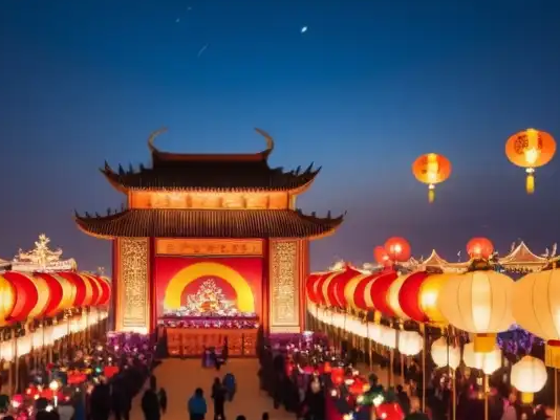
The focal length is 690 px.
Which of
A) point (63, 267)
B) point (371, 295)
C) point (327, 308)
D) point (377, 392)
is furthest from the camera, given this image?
point (63, 267)

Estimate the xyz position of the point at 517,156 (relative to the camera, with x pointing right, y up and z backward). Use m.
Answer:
(3.55, 0.79, -10.56)

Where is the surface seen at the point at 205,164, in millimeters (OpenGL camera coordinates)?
(-3156, 1867, -28643)

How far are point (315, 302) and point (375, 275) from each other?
10.6 meters

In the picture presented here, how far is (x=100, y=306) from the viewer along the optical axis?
89.8 ft

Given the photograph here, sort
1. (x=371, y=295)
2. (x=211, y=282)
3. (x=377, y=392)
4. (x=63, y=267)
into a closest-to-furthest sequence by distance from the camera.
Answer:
(x=377, y=392), (x=371, y=295), (x=211, y=282), (x=63, y=267)

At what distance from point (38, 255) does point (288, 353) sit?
3600 cm

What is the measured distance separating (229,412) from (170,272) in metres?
11.4

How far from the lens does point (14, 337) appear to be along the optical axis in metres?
12.7

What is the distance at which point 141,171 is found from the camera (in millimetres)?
27545

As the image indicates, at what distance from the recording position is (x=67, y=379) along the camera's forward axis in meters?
13.6

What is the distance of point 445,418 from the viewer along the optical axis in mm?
12257

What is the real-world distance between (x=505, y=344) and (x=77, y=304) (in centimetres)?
1365

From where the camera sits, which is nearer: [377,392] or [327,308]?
[377,392]

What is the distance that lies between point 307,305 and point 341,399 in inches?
655

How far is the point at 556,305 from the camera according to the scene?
6123 millimetres

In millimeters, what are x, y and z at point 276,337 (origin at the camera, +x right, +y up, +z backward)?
(-150, -4684, -24964)

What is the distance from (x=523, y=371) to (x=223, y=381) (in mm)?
8691

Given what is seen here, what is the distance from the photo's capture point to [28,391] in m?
11.7

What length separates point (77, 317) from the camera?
1899 centimetres

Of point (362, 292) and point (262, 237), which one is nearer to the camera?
point (362, 292)

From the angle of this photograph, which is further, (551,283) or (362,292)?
(362,292)

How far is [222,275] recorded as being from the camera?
25.8 metres
